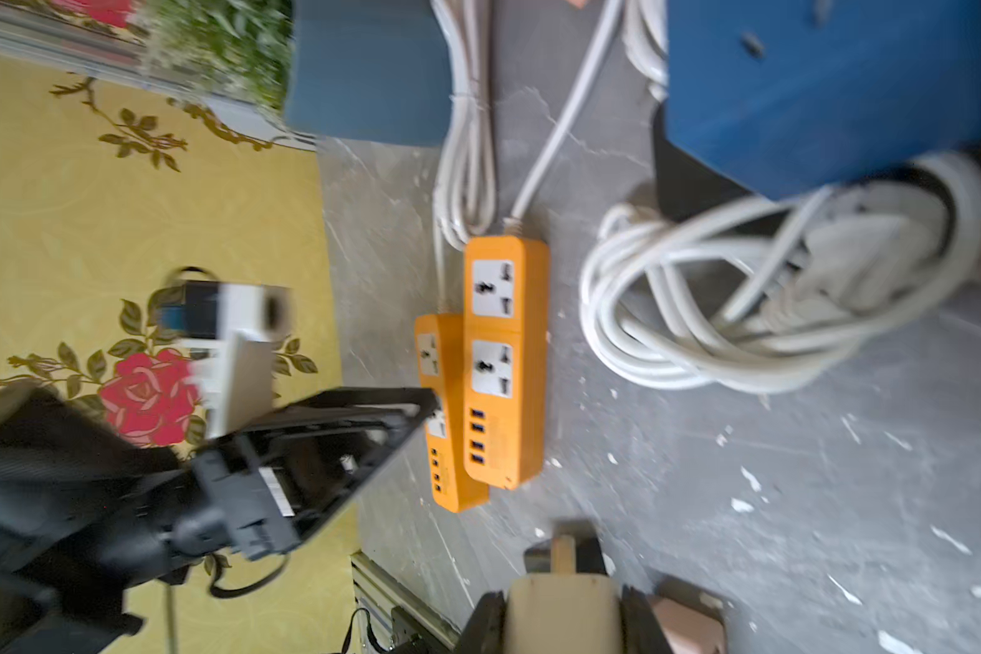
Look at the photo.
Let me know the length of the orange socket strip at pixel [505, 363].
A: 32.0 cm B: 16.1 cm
B

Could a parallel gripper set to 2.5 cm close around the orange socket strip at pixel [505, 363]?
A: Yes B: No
B

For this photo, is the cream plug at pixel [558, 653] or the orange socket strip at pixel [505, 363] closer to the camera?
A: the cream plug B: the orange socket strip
A

